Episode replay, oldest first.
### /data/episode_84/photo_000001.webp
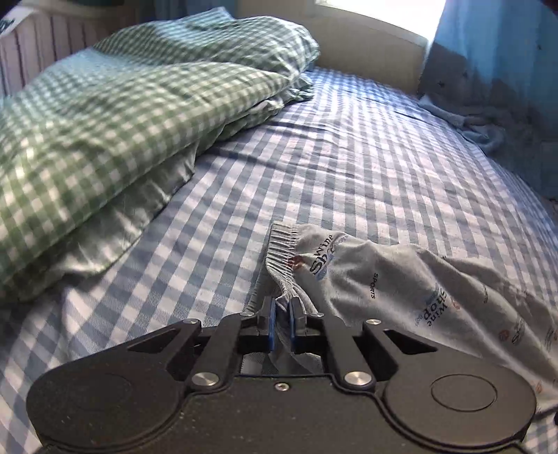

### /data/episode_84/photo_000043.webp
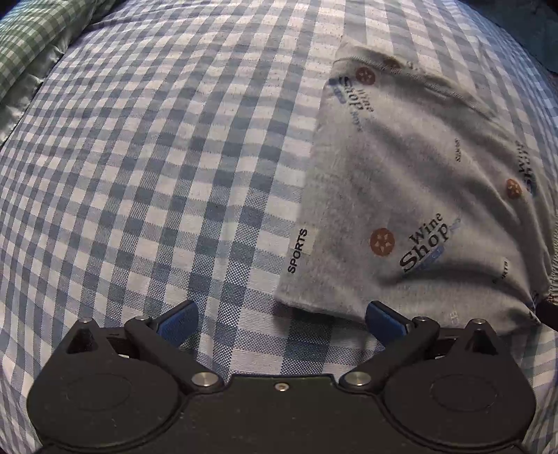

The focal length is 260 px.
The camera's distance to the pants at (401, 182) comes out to 15.7 cm.
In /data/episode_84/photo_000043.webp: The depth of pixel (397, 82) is 16.9 cm.
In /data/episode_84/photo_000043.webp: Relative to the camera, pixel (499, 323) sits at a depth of 15.6 cm.
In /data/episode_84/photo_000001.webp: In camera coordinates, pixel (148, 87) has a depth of 27.2 cm.
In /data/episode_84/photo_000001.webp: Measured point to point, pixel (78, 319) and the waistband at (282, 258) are 20.1 cm apart.
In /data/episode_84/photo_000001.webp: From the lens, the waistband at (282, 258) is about 23.4 cm away.
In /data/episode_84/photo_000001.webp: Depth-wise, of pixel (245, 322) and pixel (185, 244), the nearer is pixel (245, 322).
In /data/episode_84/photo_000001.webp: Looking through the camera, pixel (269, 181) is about 34.7 cm away.
